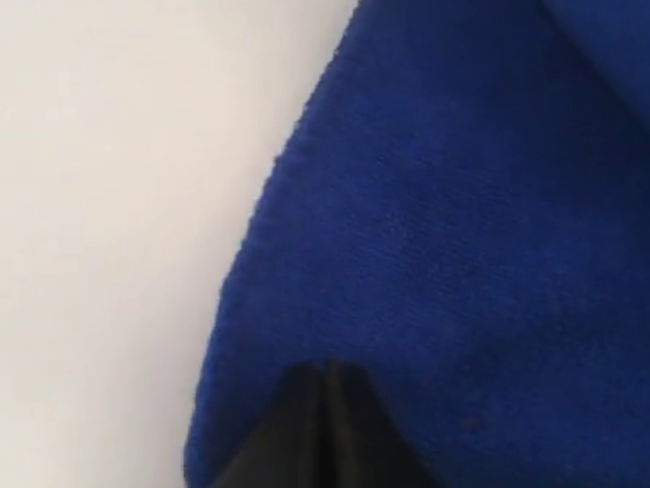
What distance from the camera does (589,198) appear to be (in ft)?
0.433

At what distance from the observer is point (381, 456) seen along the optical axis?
87mm

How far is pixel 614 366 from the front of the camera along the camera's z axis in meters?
0.130

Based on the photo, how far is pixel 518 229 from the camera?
12.9 cm

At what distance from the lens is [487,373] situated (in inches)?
5.00

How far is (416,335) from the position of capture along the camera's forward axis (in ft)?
0.412

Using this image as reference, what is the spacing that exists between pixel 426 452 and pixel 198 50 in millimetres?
91

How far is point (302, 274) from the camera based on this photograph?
12.5 cm

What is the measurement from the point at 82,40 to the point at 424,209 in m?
0.081

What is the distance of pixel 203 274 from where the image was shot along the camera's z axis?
0.450 feet

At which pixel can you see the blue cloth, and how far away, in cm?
(550, 232), 13.0 cm

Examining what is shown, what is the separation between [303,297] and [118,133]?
53 mm

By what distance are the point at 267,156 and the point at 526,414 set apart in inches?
2.69

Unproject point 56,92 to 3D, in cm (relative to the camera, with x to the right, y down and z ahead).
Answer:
(-5.5, -3.1, 14.7)

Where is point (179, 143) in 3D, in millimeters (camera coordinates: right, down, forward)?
(-29, -20, 144)

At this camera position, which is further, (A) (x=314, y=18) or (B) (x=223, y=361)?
(A) (x=314, y=18)
